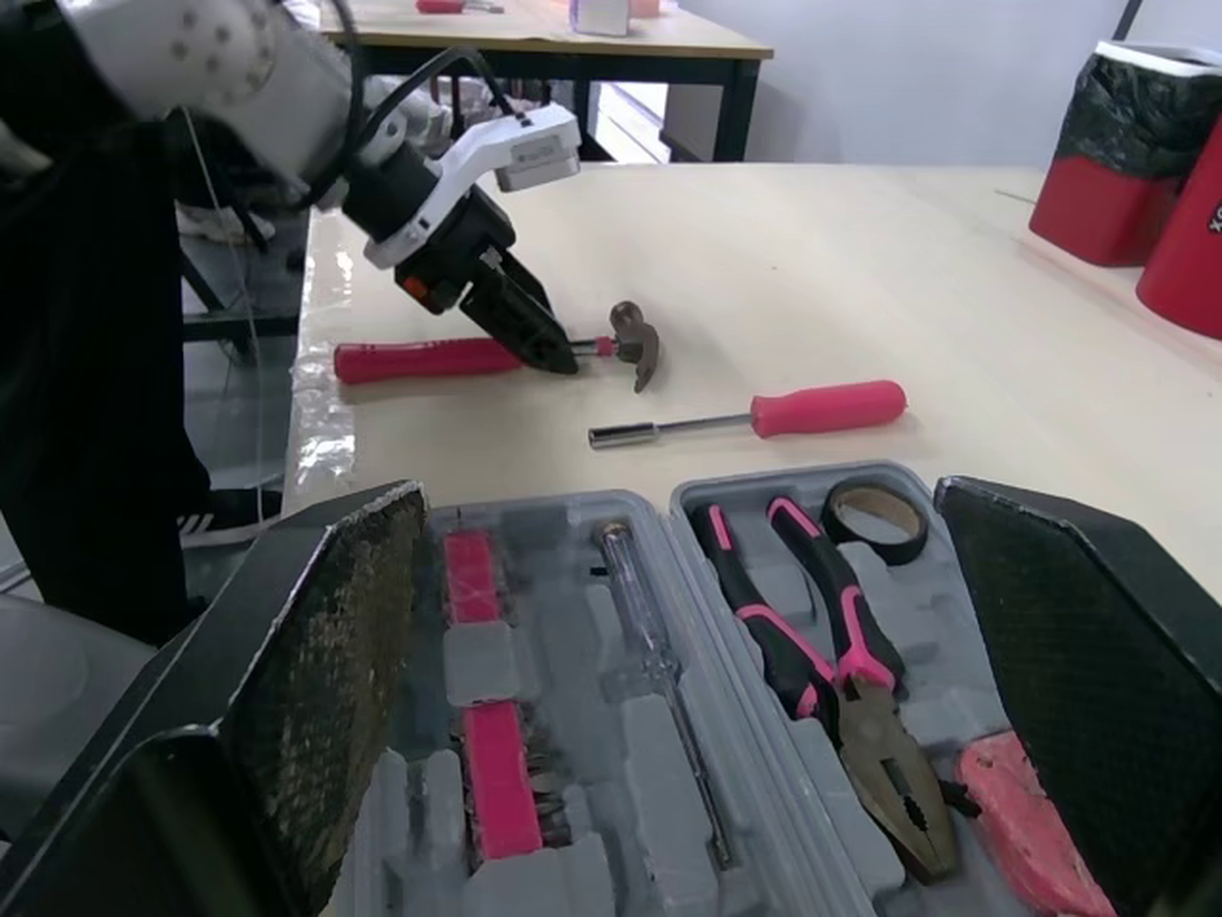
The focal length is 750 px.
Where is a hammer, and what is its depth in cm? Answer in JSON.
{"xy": [363, 363], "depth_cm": 39.4}
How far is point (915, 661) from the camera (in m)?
0.261
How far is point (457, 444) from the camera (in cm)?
35.8
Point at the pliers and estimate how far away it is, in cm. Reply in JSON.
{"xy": [846, 696], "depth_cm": 24.4}
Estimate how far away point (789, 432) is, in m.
0.379
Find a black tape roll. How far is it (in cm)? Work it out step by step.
Location: (860, 497)
Edge pixels: (828, 500), (927, 540)
Apparent span = sqrt((927 - 828)^2 + (540 - 500)^2) = 107 px
Actual span ≈ 4.2 cm
Depth = focal length * actual span / apparent span = 750 * 4.2 / 107 = 29.4 cm
